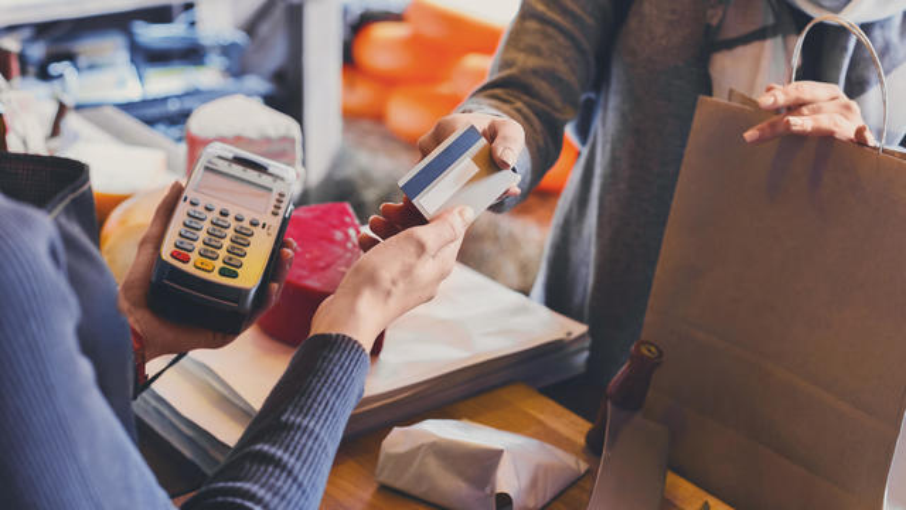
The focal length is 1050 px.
Question: Which has the larger depth value, the white paper seen at (404,354) or the spot at (70,405)?
Answer: white paper seen at (404,354)

Question: i need the depth for the spot at (547,111)
Measure in cm. A rough figure will do.
Answer: 119

Question: What distance is the spot at (612,427) from the camera at, in cm? A rough figure will do.
Answer: 96

Question: The spot at (469,380) is how far from the camera, in cm? A rough figure will do.
Answer: 105

Question: I'd like to know the distance between the spot at (469,380) and the white paper seen at (404,354). Measure in cm. A rough figure will do.
Answer: 7

